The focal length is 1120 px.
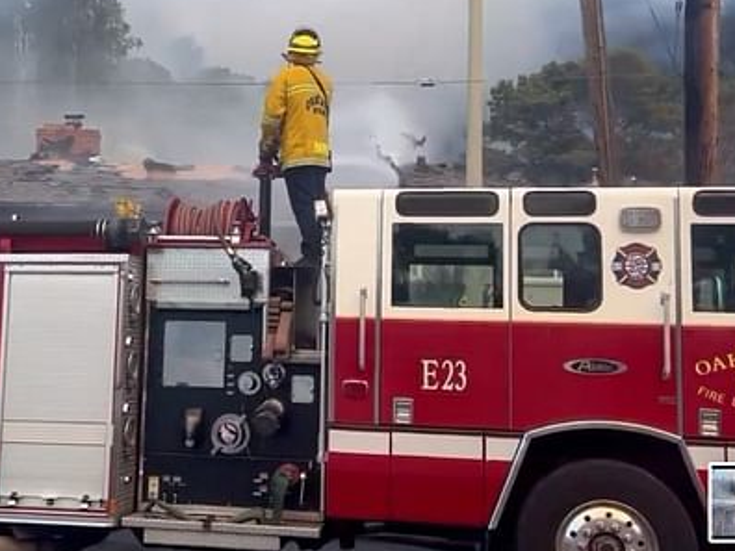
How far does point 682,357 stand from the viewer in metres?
5.97

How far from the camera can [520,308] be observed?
20.0 feet

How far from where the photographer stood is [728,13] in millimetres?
8892

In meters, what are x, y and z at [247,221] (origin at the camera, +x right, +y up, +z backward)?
(-0.71, 0.32, -6.62)

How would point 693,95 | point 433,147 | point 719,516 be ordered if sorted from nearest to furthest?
point 719,516
point 693,95
point 433,147

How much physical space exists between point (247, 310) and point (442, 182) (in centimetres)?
398

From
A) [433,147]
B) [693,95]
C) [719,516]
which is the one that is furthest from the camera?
[433,147]

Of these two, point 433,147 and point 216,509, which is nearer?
point 216,509

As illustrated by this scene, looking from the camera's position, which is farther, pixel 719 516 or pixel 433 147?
pixel 433 147

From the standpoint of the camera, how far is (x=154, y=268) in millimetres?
6448

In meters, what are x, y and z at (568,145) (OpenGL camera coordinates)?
(1.78, 1.15, -10.15)

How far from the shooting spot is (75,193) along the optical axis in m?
9.72

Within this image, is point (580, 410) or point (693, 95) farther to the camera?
point (693, 95)

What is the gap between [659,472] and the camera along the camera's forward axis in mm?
6094

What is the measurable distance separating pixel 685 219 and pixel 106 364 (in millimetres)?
3213

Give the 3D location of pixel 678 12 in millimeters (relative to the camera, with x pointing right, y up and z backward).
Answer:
(2593, 2212, -9646)

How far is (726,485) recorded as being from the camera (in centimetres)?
594

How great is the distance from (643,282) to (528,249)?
61 centimetres

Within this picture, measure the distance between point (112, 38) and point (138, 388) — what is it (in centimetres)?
457

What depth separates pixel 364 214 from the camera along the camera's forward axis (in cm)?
622

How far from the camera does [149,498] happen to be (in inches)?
251

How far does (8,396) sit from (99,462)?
641 millimetres

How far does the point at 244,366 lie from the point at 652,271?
7.45ft
